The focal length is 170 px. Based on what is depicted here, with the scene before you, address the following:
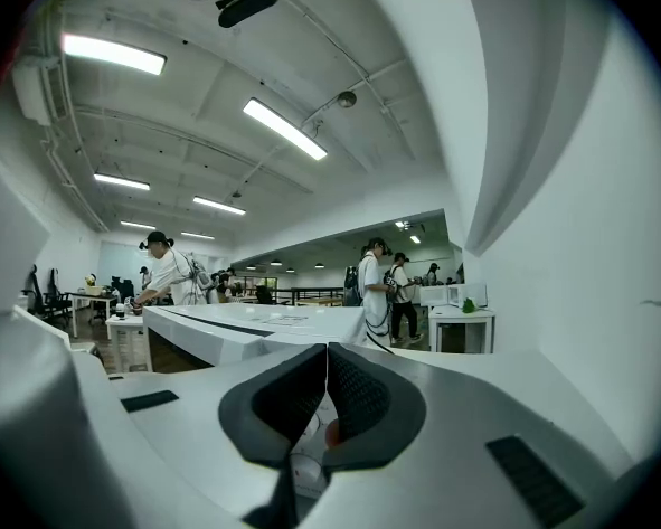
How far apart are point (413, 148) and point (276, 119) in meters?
1.999

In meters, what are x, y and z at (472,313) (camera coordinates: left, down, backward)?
(-1.292, 0.456, -1.255)

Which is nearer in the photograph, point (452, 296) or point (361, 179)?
point (452, 296)

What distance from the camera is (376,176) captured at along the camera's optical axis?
9.359 ft

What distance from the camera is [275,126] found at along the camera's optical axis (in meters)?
1.530

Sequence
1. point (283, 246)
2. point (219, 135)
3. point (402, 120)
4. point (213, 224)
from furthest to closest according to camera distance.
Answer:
point (213, 224) > point (283, 246) > point (219, 135) > point (402, 120)

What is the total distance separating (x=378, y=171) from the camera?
2.824m

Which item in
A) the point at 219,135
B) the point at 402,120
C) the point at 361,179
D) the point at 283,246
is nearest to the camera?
the point at 402,120

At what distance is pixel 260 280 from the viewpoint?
5803 mm

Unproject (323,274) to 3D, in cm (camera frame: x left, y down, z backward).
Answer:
(21.0, 31.5, -526.7)

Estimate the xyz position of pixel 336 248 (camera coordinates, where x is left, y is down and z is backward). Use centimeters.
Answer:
(-16.7, -46.9, -503.5)

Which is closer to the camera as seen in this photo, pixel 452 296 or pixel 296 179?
pixel 452 296

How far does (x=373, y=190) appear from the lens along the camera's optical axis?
2892mm

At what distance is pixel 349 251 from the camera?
4842 mm

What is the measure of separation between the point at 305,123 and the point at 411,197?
6.139 ft

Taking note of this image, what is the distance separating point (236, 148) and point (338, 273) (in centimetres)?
396.1

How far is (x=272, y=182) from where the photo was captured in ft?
12.053

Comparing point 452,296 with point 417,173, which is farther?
point 417,173

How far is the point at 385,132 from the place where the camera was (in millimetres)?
2037

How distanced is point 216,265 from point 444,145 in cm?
737.8

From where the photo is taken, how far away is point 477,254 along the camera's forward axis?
1750 mm

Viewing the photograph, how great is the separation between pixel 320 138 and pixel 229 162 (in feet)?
6.766

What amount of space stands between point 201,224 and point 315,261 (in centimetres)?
468.9
